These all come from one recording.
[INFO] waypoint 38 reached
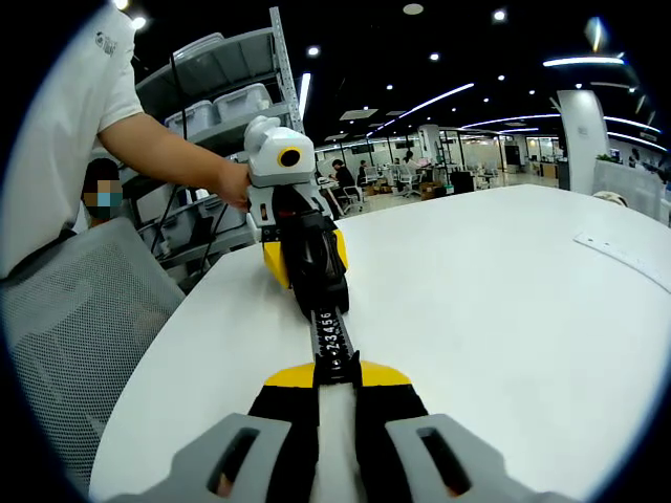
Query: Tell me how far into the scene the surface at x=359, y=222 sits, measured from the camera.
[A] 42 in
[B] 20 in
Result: B
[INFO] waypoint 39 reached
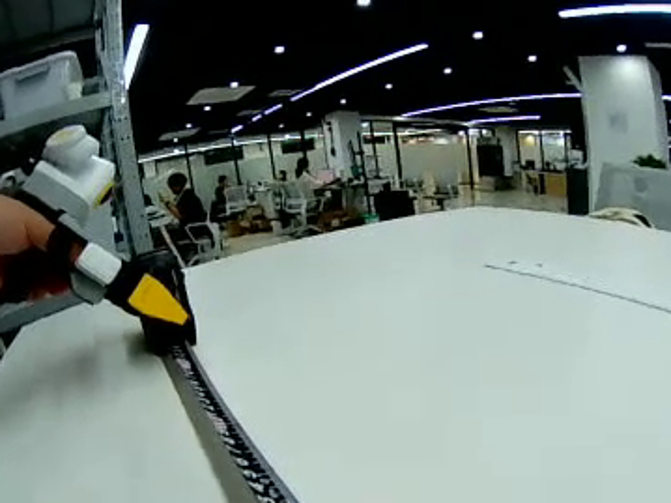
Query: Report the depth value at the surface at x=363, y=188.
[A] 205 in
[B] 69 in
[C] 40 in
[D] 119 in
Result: A
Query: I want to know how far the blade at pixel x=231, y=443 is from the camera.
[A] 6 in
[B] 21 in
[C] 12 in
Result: A
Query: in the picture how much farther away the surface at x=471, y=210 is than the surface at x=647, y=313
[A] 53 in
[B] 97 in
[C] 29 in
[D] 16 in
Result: C
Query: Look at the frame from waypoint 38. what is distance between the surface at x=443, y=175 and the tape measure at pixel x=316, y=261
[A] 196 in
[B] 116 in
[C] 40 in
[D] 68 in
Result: A
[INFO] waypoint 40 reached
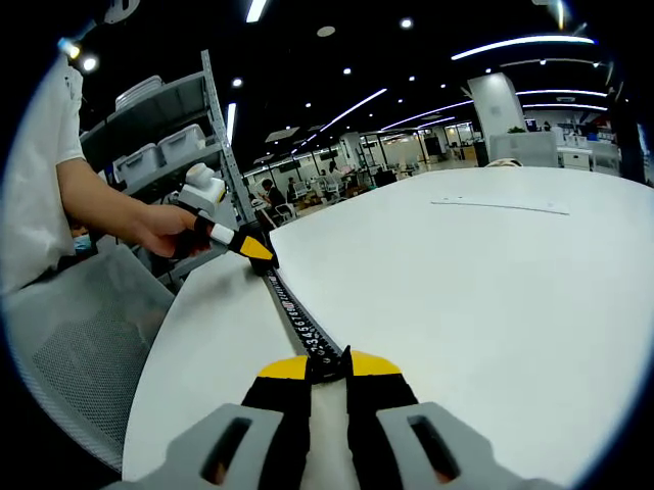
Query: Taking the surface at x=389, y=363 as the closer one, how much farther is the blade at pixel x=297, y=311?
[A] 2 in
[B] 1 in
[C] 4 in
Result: C
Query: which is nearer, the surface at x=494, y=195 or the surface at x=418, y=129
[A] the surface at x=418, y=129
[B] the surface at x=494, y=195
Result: B
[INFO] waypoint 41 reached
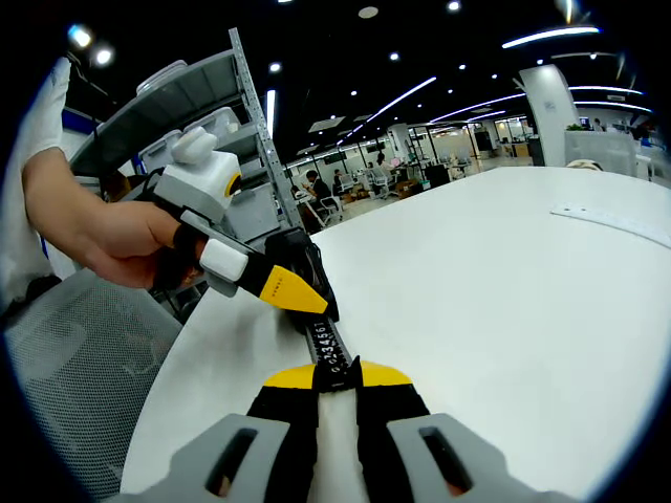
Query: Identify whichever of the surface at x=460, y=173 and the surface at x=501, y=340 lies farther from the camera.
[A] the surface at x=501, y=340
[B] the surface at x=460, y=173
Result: B
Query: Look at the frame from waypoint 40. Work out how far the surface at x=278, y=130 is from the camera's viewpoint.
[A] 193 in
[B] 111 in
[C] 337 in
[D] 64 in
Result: A
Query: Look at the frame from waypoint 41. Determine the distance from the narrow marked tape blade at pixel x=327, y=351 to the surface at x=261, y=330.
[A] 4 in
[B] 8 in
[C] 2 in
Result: A
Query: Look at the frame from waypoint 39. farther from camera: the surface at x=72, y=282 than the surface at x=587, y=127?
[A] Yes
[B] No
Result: B
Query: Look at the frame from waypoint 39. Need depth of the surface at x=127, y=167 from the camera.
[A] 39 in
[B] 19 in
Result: A
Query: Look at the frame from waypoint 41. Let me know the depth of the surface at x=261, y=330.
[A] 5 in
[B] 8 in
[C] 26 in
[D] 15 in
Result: B
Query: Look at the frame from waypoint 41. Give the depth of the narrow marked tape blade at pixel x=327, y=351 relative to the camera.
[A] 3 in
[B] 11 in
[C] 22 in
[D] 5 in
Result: D
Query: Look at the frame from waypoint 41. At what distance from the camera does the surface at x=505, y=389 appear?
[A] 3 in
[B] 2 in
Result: A
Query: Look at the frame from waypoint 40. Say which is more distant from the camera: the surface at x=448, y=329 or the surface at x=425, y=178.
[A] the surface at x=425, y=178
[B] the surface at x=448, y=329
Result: A
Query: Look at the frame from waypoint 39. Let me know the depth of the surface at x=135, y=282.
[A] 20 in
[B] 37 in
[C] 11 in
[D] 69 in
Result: C
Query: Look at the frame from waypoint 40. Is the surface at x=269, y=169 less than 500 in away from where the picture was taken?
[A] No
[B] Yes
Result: B
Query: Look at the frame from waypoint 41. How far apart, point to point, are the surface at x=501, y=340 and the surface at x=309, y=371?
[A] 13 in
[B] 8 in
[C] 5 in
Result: C
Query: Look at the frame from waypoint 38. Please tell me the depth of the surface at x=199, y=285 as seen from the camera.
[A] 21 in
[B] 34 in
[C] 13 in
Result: C
